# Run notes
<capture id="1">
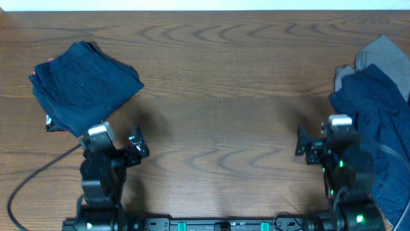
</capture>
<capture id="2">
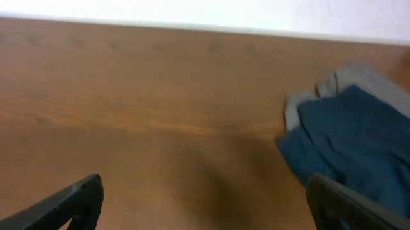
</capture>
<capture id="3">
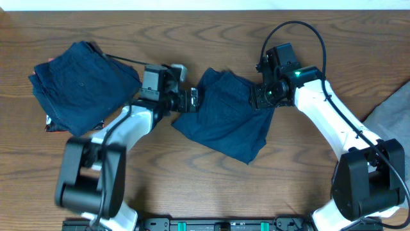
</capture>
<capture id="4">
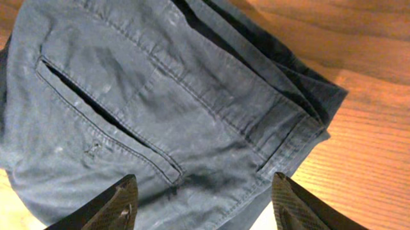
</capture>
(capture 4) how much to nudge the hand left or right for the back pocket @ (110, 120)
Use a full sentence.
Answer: In the left-right direction, the back pocket @ (110, 120) is displaced from the claw by 9.0 cm left.
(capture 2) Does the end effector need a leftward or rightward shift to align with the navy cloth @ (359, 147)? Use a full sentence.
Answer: To line up with the navy cloth @ (359, 147), the gripper must shift right.
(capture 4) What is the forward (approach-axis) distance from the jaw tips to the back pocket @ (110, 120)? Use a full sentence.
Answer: The approach-axis offset between the TCP and the back pocket @ (110, 120) is 10.8 cm.
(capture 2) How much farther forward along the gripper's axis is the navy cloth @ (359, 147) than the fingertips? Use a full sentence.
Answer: Measured along the approach axis, the fingertips are short of the navy cloth @ (359, 147) by 19.0 cm.
